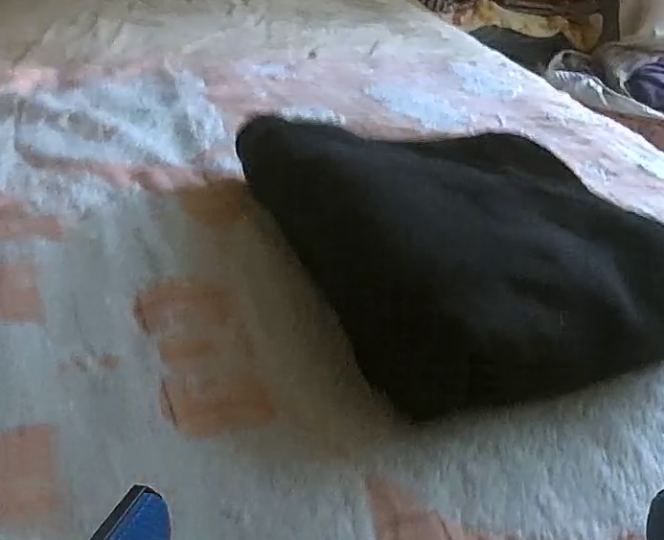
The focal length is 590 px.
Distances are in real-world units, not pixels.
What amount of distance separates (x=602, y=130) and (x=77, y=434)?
61.9cm

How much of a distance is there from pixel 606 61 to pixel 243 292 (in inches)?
63.43

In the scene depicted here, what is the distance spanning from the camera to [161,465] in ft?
0.68

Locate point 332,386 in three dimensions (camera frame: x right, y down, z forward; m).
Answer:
(0.000, 0.050, 0.252)

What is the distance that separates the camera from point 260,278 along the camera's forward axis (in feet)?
1.03

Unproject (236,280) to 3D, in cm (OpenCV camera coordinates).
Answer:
(-5.1, 0.5, 31.1)

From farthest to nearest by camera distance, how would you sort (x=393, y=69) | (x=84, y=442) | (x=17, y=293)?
(x=393, y=69) → (x=17, y=293) → (x=84, y=442)

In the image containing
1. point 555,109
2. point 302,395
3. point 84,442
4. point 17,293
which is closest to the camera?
point 84,442

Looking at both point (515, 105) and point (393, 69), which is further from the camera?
point (393, 69)

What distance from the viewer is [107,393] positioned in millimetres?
236

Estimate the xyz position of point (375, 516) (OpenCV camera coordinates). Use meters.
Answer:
(0.014, 0.087, 0.196)

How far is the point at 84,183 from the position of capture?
0.38 metres

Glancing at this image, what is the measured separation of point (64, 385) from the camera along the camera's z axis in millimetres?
237

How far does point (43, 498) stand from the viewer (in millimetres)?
188

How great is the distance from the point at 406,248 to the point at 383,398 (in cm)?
6.4

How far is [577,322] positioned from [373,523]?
114 millimetres

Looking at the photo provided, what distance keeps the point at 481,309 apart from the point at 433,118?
0.39m

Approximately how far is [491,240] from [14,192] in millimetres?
314

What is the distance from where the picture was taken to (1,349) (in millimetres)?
248

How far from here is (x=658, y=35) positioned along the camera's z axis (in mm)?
1489

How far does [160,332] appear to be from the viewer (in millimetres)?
271

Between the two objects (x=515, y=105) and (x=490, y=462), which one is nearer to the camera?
(x=490, y=462)

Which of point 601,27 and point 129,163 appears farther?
point 601,27
